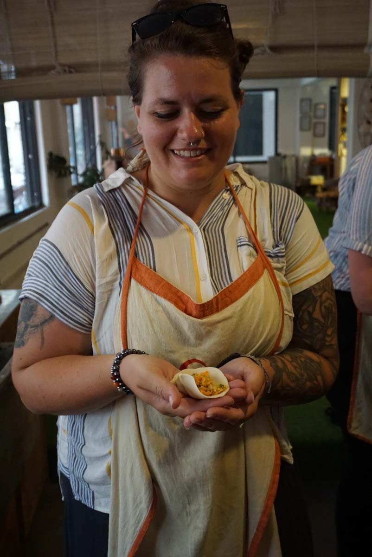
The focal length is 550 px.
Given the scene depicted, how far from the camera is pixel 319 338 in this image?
1.27 m

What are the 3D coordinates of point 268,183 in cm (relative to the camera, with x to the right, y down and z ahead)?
(20, -23, 135)

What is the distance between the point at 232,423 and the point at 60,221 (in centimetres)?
53

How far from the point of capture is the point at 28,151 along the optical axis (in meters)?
6.68

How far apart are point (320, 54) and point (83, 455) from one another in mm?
1543

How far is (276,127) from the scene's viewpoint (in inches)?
679

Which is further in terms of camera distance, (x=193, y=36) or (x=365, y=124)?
(x=365, y=124)

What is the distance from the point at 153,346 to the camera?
1101 mm

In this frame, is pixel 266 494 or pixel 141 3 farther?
pixel 141 3

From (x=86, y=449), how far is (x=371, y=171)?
3.69ft

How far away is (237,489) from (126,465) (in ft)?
0.80

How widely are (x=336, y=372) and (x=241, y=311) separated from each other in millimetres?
323

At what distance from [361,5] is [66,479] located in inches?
68.2

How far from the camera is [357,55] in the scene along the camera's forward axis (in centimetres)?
192

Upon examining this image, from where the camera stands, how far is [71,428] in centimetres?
122

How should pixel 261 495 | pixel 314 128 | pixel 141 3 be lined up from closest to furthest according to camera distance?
pixel 261 495 < pixel 141 3 < pixel 314 128

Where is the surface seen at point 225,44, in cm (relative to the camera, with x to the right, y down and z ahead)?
(8, -48, 114)

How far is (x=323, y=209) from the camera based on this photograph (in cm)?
1247

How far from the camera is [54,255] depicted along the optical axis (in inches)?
43.7

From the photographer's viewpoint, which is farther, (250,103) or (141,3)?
(250,103)

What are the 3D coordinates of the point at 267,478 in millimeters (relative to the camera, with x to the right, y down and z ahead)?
(175, 430, 1183)

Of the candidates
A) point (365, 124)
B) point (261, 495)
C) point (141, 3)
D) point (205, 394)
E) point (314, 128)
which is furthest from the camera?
point (314, 128)

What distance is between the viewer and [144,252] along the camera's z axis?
45.8 inches
